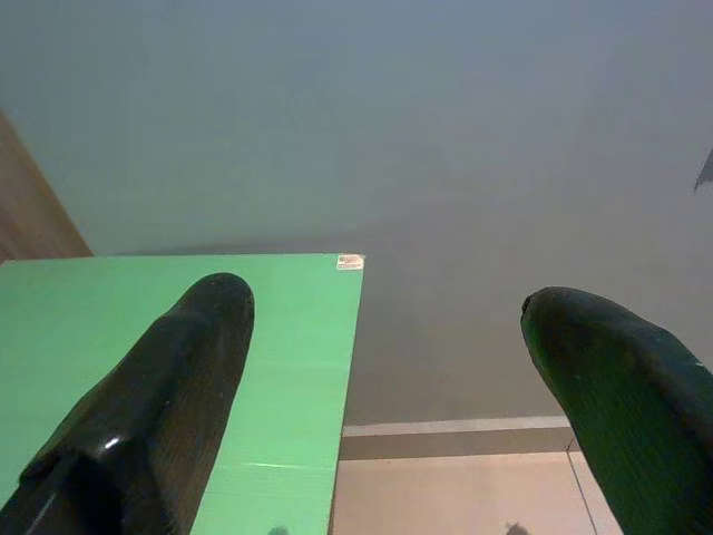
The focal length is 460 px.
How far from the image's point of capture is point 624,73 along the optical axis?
0.400 m

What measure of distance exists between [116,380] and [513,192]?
47.6cm

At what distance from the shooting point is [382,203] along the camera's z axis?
1.616ft

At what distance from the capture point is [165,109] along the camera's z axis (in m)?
0.423

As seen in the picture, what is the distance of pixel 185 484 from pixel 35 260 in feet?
2.103

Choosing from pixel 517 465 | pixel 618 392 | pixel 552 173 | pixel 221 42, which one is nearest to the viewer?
pixel 618 392

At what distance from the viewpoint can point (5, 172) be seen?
0.474 m

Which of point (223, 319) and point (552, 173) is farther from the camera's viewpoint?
point (552, 173)

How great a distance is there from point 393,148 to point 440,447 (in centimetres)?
60.7

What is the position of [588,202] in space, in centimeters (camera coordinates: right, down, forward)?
(24.7, -7.0, 49.2)

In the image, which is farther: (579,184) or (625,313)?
(579,184)

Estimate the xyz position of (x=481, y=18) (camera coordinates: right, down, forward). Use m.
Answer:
(0.099, -0.205, 0.372)

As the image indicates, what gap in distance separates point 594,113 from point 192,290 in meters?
0.446

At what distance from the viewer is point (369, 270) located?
0.553 metres

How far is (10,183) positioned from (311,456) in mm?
438

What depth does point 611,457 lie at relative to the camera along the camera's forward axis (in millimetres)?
72

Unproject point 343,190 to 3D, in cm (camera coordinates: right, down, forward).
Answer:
(-1.9, -8.1, 48.1)

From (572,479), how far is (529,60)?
2.419 feet

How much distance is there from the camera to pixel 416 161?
0.460 metres

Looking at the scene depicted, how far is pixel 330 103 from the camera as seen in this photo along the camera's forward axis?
0.420 metres

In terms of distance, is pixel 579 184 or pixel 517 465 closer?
pixel 579 184

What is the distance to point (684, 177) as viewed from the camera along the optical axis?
471mm

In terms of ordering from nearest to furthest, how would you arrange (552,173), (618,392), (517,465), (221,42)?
(618,392), (221,42), (552,173), (517,465)
